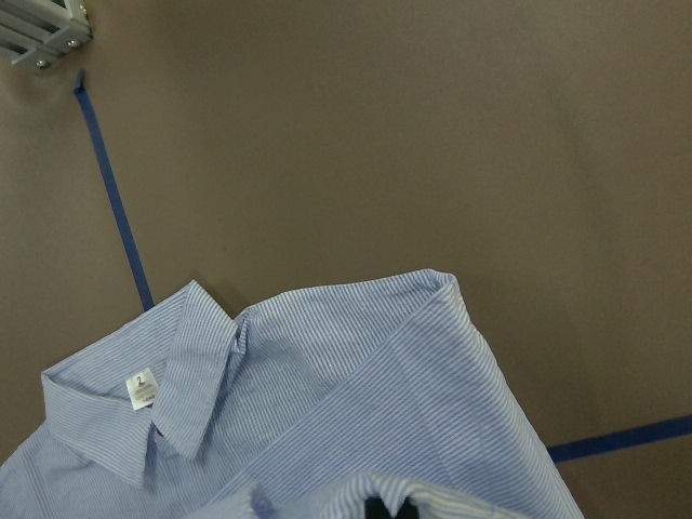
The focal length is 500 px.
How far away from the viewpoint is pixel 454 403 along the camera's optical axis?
0.280 metres

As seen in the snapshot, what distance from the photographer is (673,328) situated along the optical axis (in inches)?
10.53

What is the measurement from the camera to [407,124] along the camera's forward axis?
0.307 metres

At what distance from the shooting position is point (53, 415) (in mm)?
395

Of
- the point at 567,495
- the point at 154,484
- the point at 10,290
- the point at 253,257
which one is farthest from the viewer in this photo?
the point at 10,290

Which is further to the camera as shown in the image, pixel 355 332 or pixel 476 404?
pixel 355 332

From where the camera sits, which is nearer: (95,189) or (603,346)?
(603,346)

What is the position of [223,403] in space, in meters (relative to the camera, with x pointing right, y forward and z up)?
(-0.087, 0.351, -0.102)

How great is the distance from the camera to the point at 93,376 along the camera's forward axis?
0.385 meters

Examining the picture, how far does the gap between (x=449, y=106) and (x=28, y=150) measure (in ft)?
1.091

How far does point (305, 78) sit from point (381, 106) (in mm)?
56

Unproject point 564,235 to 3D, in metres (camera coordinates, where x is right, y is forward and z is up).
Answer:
(0.123, 0.282, 0.013)

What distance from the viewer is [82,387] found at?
0.388 meters

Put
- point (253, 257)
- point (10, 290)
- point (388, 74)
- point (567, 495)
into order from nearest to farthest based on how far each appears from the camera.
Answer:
point (567, 495) → point (388, 74) → point (253, 257) → point (10, 290)

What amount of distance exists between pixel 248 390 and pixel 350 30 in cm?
24.8

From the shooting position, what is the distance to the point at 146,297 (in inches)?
14.58

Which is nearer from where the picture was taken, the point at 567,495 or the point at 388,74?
the point at 567,495

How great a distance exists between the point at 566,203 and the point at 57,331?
0.381m

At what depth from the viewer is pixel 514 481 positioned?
26.9cm

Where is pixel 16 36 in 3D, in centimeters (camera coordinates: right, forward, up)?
(-23.3, 35.0, 15.6)

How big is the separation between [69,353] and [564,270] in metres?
0.365

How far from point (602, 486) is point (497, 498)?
0.061 m

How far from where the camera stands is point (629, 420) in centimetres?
27.5
